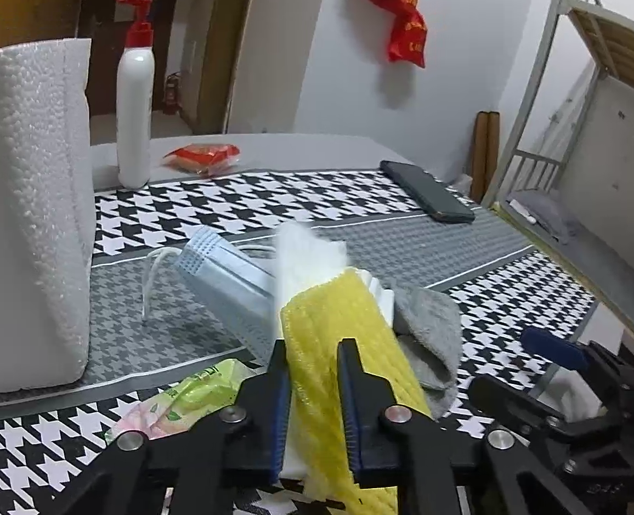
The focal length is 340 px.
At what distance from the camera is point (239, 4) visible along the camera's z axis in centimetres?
206.3

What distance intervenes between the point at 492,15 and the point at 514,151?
1.101m

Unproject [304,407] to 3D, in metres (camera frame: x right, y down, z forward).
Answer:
(-0.004, 0.051, 0.107)

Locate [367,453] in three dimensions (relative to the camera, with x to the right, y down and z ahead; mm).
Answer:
(12, 45, 68)

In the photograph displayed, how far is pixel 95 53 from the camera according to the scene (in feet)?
8.007

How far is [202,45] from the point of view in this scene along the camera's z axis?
92.09 inches

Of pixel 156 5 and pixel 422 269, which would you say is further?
pixel 156 5

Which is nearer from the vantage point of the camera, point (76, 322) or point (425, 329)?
point (76, 322)

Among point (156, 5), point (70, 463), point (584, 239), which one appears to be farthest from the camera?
point (156, 5)

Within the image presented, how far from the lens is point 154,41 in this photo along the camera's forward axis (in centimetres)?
272.9

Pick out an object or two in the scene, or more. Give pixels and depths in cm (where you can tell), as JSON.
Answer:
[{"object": "yellow foam net sleeve", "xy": [355, 314]}, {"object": "blue face mask", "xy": [224, 281], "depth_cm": 16.4}, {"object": "green wipes packet", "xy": [196, 391], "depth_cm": 12.9}]

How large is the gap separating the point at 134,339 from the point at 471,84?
2216 millimetres

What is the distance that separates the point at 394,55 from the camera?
1.311 metres

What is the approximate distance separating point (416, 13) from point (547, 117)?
4.035ft

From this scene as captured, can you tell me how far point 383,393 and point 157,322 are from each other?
157 millimetres

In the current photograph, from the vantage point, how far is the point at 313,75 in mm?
1266

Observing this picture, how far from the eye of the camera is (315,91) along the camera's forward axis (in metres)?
1.320

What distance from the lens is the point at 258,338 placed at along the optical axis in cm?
17.4
